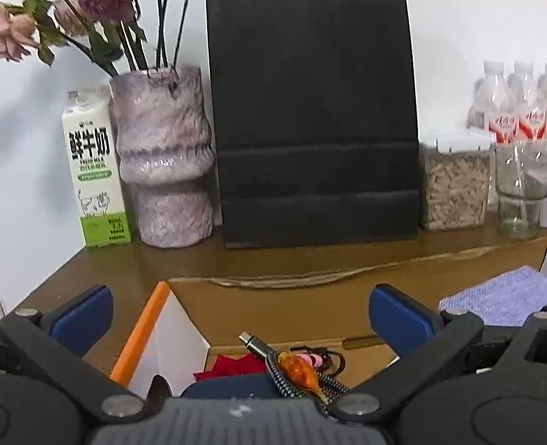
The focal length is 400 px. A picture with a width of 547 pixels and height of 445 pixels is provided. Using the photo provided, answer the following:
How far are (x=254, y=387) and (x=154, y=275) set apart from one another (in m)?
0.299

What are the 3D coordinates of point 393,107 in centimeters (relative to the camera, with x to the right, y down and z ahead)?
(14.8, -13.7, 46.3)

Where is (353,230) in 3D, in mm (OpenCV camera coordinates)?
(103, 11, 514)

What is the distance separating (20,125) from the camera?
24.42 inches

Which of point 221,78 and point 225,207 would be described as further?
point 225,207

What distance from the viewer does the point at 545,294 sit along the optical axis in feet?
0.758

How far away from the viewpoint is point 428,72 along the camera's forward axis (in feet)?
1.807

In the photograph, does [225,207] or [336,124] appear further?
[225,207]

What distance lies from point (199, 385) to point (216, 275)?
254 millimetres

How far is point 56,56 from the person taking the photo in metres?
0.575

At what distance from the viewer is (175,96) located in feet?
1.567

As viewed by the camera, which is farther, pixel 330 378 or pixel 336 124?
pixel 336 124

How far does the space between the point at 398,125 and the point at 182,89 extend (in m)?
0.275

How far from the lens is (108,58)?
45.8 centimetres

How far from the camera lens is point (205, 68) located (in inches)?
22.11

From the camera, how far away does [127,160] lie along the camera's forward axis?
507 millimetres

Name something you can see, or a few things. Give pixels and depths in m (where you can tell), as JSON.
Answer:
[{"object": "cardboard box", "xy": [136, 339], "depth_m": 0.223}, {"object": "braided cable", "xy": [277, 374]}]

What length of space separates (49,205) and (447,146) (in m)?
0.670
